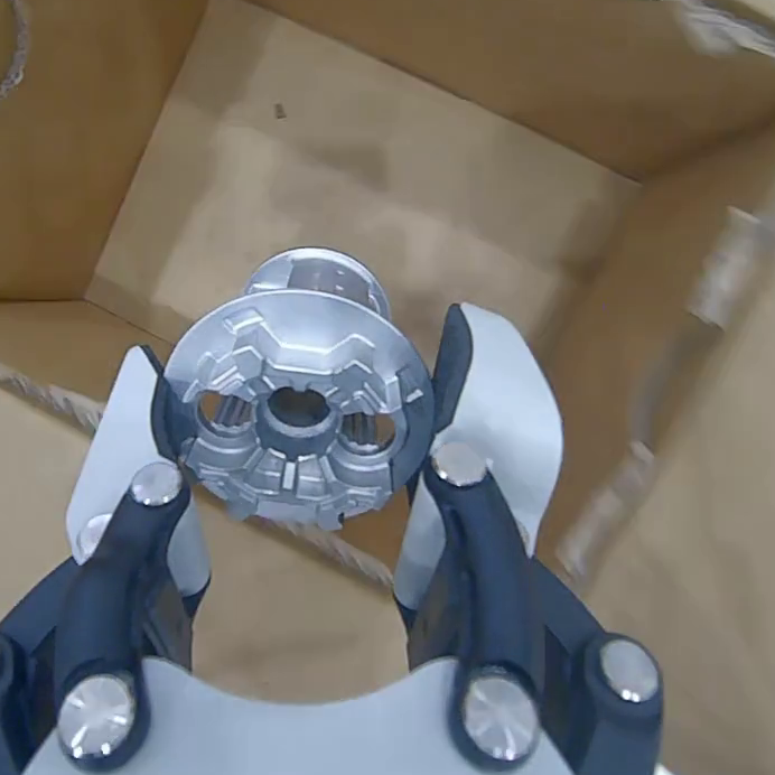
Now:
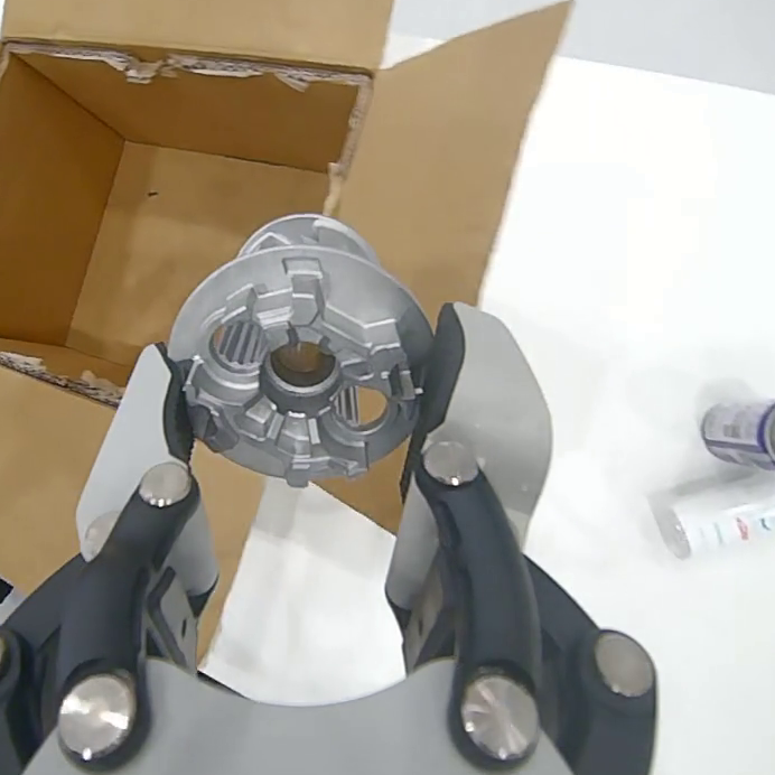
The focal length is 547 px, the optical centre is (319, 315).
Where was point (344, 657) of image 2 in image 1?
hidden
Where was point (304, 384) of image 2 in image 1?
moved
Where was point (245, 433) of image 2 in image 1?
moved
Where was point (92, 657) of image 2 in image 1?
on the gripper
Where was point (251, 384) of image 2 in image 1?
moved
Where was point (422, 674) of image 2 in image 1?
on the gripper
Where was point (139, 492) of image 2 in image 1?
on the gripper
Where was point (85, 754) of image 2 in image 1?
on the gripper
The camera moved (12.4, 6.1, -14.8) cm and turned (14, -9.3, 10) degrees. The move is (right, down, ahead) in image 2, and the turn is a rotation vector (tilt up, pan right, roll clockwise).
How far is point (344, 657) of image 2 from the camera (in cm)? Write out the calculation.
Match in image 1: hidden, so can't triangulate
Depth by eye ≈ 42.7 cm
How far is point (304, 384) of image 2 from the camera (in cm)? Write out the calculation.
Match in image 1: it moved, so can't triangulate
Depth by eye ≈ 12.0 cm
